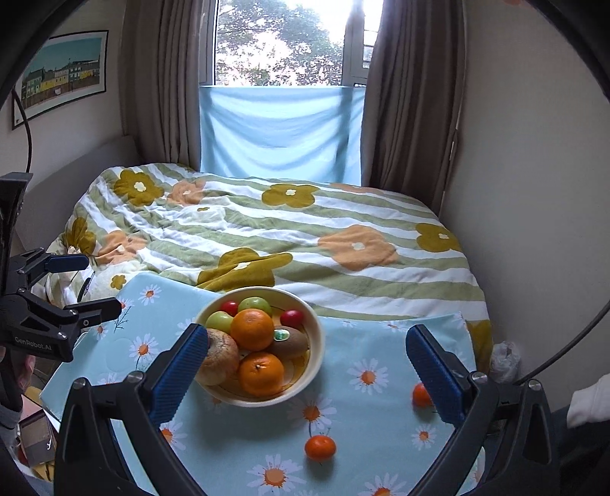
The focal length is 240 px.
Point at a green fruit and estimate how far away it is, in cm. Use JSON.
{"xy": [255, 302], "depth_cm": 33.4}
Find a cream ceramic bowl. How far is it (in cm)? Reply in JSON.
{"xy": [278, 298], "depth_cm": 37.9}
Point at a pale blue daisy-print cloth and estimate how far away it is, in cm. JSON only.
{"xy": [238, 451], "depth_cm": 20.8}
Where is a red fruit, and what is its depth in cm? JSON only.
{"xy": [229, 307], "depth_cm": 34.7}
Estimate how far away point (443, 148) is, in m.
1.07
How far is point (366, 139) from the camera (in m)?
1.20
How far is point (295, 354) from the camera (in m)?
0.30
